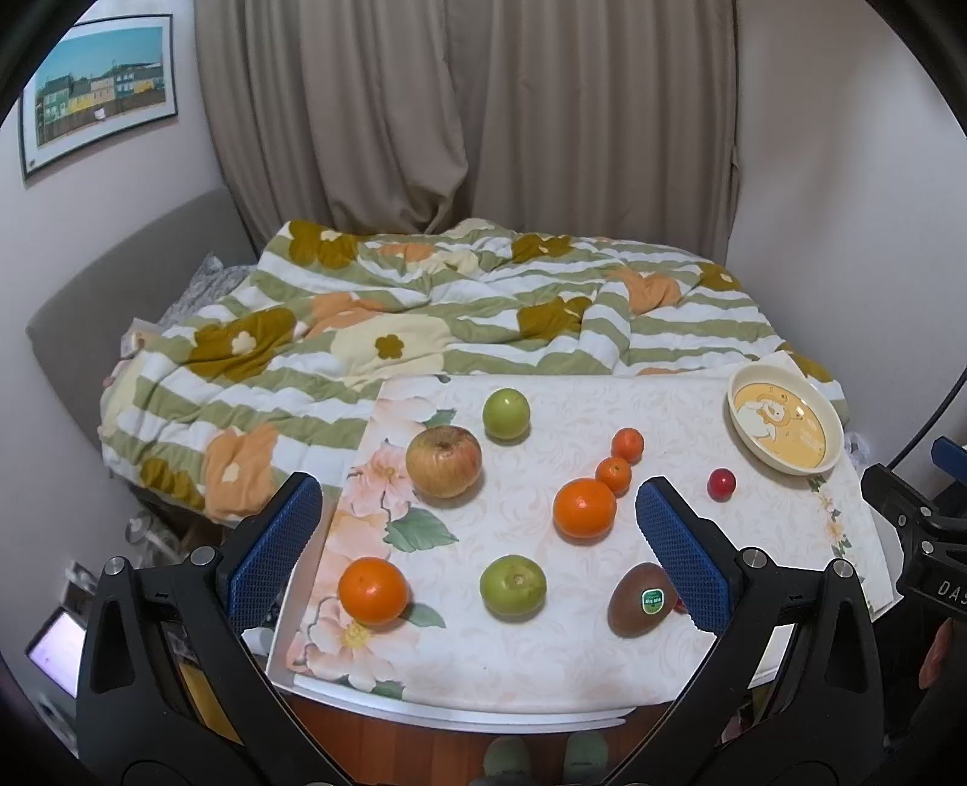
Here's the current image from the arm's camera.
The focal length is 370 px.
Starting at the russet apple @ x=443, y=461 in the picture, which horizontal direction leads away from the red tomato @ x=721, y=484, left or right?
left
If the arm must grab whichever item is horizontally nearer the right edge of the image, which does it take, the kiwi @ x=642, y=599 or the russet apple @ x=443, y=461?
the kiwi
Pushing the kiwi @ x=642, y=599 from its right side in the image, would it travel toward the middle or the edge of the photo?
the middle
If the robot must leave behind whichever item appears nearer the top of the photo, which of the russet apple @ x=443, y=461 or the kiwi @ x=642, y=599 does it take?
the kiwi
